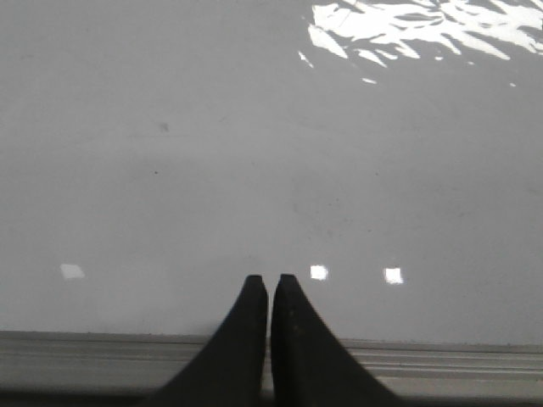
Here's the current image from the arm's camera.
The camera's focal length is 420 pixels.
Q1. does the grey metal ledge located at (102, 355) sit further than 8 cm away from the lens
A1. Yes

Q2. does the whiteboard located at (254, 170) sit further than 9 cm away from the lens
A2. Yes

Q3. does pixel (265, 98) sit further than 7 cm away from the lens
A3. Yes

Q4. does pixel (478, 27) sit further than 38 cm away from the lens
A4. No

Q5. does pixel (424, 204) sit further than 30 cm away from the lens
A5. No

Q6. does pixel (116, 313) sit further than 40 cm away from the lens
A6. No

